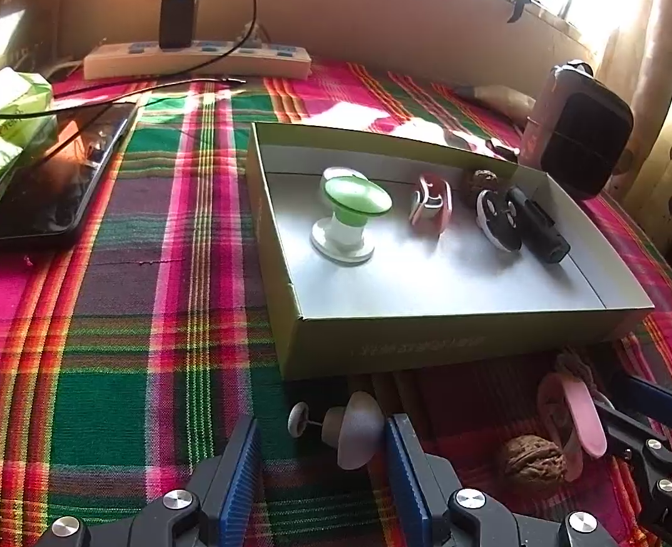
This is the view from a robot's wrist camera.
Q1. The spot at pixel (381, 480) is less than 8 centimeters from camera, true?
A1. no

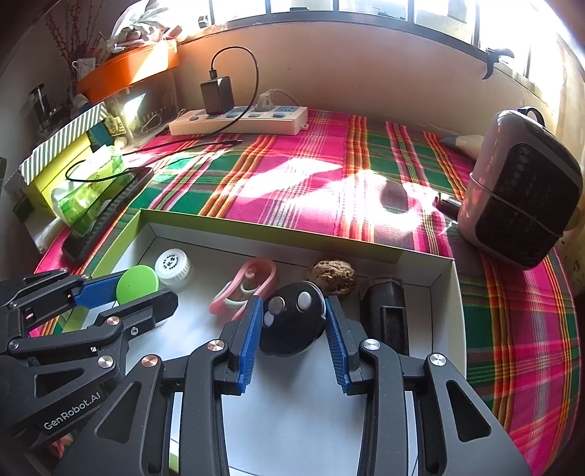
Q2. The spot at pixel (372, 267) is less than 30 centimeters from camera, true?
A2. yes

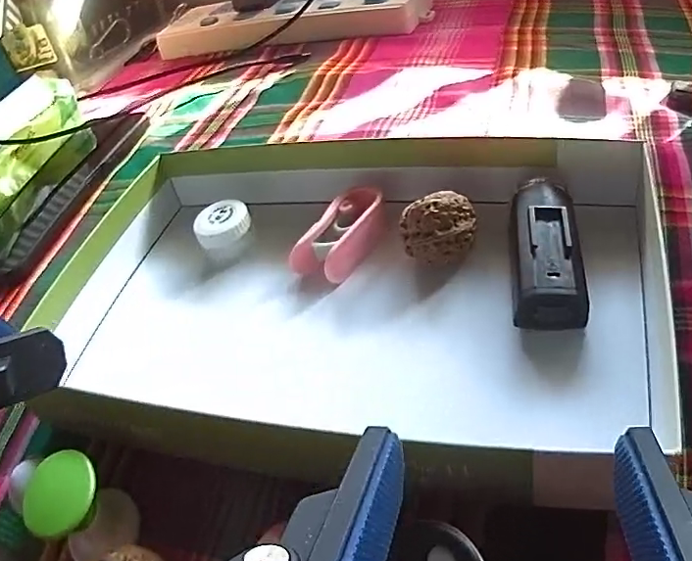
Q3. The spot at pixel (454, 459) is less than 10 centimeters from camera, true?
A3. no

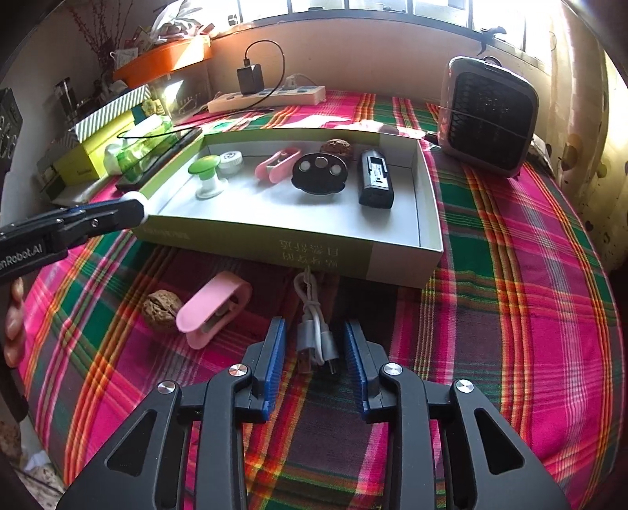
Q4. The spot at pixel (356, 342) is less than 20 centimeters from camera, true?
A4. yes

